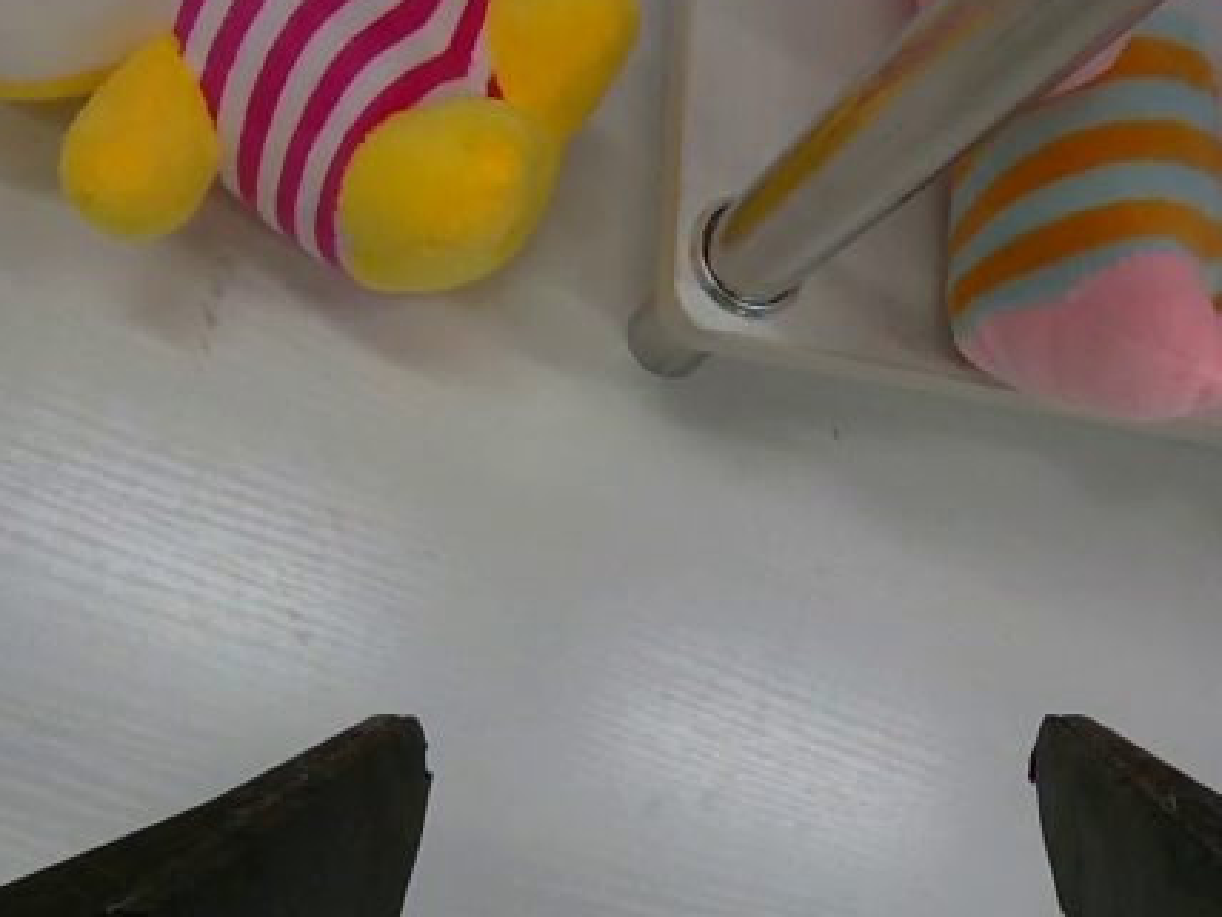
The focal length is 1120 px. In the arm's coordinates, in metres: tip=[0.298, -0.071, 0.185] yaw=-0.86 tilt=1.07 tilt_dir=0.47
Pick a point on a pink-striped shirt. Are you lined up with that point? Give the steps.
Pink-striped shirt: at (324, 21)
Where the gripper would land, going straight down: (492, 751)
Offset right in the picture ≈ -0.053 m
Offset up in the picture ≈ 0.156 m
Picture right, in the arm's axes = (cos(yaw), sin(yaw)) = (cos(-0.86), sin(-0.86)) = (0.652, -0.758)
Picture up, in the arm's axes = (-sin(yaw), cos(yaw)) = (0.758, 0.652)
Move = offset right · picture right + offset up · picture up = -0.053 · (0.652, -0.758) + 0.156 · (0.758, 0.652) = (0.084, 0.142) m
New position = tip + move = (0.298, -0.071) + (0.084, 0.142) = (0.382, 0.071) m
Distance to move = √(0.084² + 0.142²) = 0.165 m
Lined up (within 0.02 m)? 0.165 ≥ 0.02, so no
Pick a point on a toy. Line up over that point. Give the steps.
Toy: at (1103, 292)
Where the gripper would land, going straight down: (492, 751)
Offset right in the picture ≈ 0.102 m
Offset up in the picture ≈ 0.096 m
Picture right, in the arm's axes = (cos(yaw), sin(yaw)) = (cos(-0.86), sin(-0.86)) = (0.652, -0.758)
Picture up, in the arm's axes = (-sin(yaw), cos(yaw)) = (0.758, 0.652)
Move = offset right · picture right + offset up · picture up = 0.102 · (0.652, -0.758) + 0.096 · (0.758, 0.652) = (0.139, -0.015) m
New position = tip + move = (0.298, -0.071) + (0.139, -0.015) = (0.437, -0.086) m
Distance to move = √(0.139² + (-0.015)²) = 0.140 m
Already lined up (within 0.02 m)? 0.140 ≥ 0.02, so no
